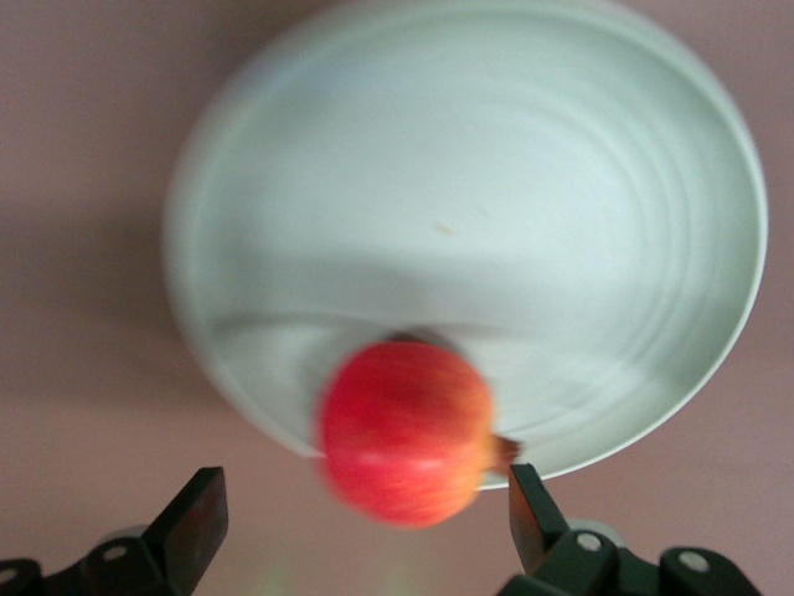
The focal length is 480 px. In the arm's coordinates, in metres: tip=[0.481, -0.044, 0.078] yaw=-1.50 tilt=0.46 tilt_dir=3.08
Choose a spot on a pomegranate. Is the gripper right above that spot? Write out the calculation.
Pomegranate: pixel (402, 432)
Where the gripper would land: (373, 435)
Offset right in the picture ≈ 0.011 m
Offset up in the picture ≈ 0.001 m
Picture right, in the arm's axes = (cos(yaw), sin(yaw)) = (cos(-1.50), sin(-1.50)) = (0.071, -0.997)
Picture up, in the arm's axes = (-sin(yaw), cos(yaw)) = (0.997, 0.071)
Move = offset right * picture right + offset up * picture up = 0.011 * (0.071, -0.997) + 0.001 * (0.997, 0.071) = (0.002, -0.011) m
Target = tip + move = (0.481, -0.044) + (0.002, -0.011) = (0.483, -0.055) m
Length of the move = sqrt(0.002^2 + (-0.011)^2) = 0.011 m
Lined up (within 0.02 m)? 0.011 < 0.02, so yes
